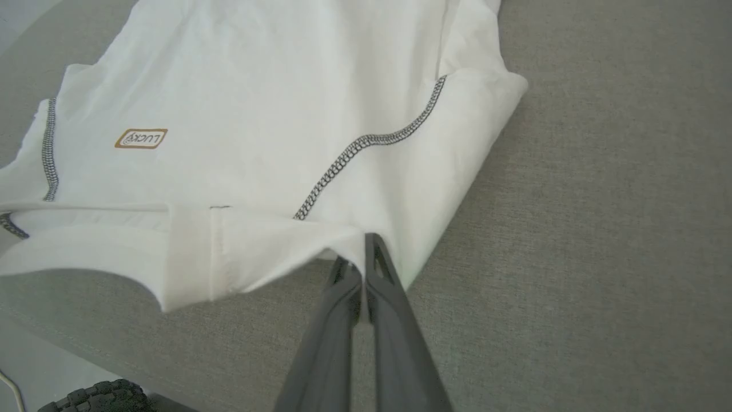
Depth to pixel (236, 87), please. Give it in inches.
8.9 in
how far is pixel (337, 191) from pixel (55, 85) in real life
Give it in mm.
396 mm
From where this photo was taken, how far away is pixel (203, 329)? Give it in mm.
185 mm
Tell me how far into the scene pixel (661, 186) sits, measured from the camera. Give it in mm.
162 mm
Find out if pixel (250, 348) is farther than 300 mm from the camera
Nope
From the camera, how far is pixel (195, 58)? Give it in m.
0.250 m
